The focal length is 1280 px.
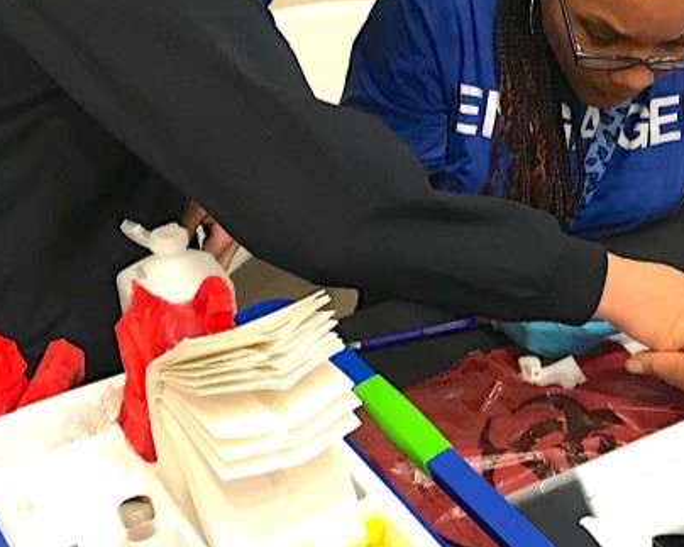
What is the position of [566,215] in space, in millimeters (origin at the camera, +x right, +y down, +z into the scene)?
(255, -65, 1436)

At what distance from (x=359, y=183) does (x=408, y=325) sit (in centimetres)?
38

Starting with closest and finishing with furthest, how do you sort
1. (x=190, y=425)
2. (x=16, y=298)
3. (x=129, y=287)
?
1. (x=190, y=425)
2. (x=129, y=287)
3. (x=16, y=298)

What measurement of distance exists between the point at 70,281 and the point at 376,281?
41cm

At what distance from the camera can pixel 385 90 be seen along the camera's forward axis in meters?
1.42

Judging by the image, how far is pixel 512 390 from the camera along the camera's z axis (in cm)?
115

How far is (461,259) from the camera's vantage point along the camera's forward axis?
93 centimetres

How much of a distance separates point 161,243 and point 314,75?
770 mm

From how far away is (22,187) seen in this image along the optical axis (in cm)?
117

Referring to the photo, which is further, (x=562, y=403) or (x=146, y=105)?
(x=562, y=403)

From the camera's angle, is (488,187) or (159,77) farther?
(488,187)

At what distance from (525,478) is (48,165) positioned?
0.50m

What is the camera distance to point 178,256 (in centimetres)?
99

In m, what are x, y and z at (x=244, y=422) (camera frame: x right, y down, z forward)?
(-0.06, 0.09, 0.80)

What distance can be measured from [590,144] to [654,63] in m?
0.17

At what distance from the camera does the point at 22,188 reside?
3.85 feet

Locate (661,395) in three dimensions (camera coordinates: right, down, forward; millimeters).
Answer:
(283, 109, 1126)

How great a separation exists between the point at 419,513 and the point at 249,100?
0.30 metres

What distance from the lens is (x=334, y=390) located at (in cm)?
83

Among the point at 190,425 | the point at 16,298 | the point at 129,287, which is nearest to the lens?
the point at 190,425

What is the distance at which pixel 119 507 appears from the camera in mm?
828

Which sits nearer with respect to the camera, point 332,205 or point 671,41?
point 332,205

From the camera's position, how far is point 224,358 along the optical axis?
81 centimetres
